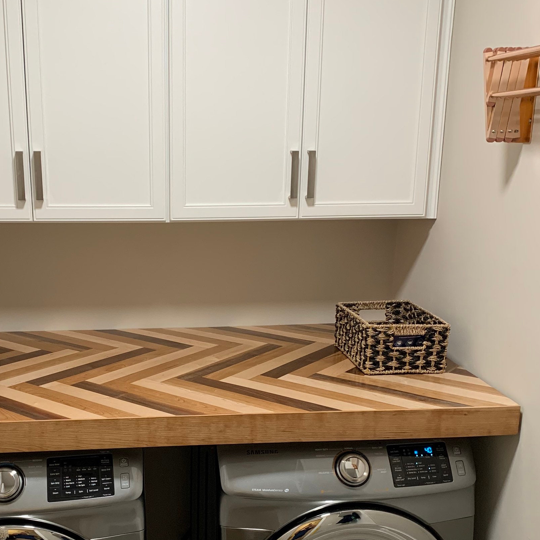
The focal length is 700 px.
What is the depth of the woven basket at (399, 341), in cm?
189.6
